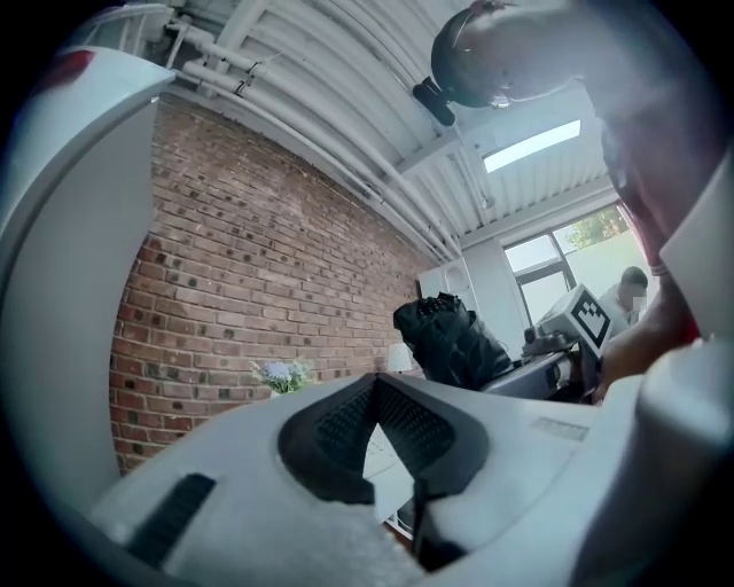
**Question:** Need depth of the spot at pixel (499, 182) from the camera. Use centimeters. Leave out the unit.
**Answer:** 182

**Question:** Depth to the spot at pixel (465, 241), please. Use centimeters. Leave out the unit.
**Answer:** 284

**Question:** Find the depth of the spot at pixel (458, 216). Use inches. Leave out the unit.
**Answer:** 97

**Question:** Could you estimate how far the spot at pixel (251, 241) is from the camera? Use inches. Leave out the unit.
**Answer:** 30

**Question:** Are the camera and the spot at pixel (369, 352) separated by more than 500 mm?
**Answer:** Yes

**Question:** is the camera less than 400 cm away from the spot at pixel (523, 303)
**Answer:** Yes

